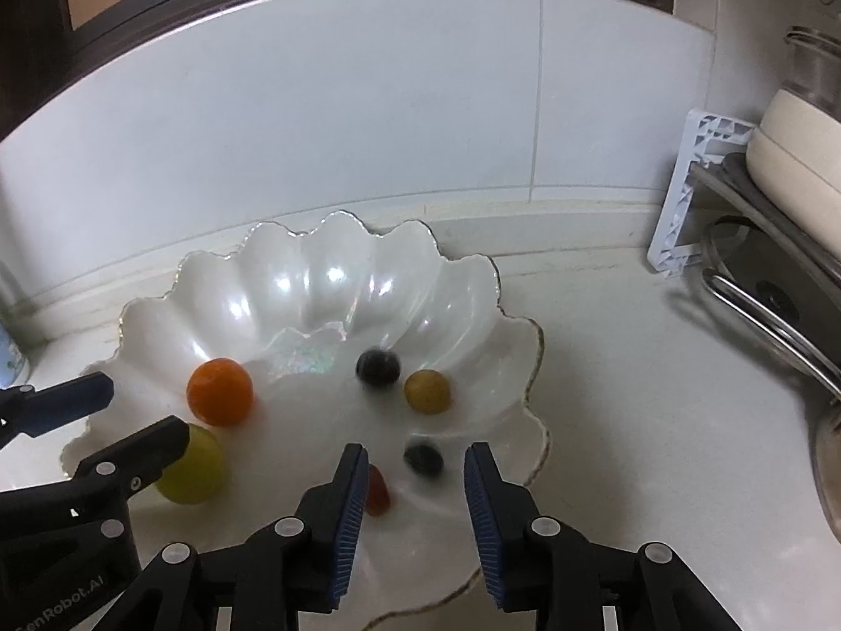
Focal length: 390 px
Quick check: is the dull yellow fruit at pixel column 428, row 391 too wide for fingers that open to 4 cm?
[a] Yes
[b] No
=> b
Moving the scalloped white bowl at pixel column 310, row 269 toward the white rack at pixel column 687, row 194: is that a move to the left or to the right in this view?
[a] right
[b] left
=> a
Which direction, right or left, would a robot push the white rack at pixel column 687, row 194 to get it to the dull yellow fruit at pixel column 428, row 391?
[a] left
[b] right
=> a
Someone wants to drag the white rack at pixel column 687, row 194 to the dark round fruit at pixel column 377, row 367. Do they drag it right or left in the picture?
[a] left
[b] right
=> a
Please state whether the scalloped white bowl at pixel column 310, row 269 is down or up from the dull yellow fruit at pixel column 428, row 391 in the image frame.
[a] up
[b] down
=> a
